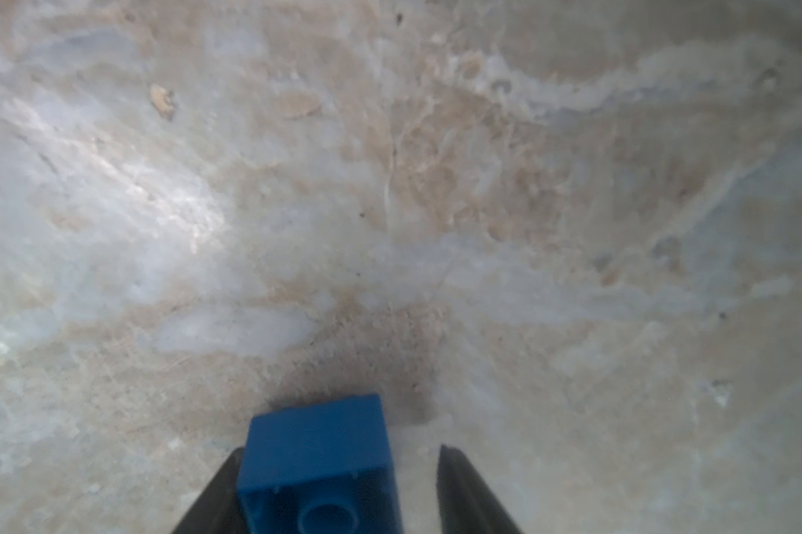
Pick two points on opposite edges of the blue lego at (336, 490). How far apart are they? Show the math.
Real span ≈ 3.1 cm
Endpoints: (242, 508), (394, 480)
Apparent span = √((394 − 242)² + (508 − 480)²) = 155 px
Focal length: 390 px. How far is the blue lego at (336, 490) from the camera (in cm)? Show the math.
Depth = focal length × real span / apparent span = 390 × 3.1 / 155 = 7.8 cm
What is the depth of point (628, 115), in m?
0.08
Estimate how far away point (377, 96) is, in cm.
7.7
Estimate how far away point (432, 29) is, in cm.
7.3
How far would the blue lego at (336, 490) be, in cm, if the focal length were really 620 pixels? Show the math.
Depth = focal length × real span / apparent span = 620 × 3.1 / 155 = 12.4 cm
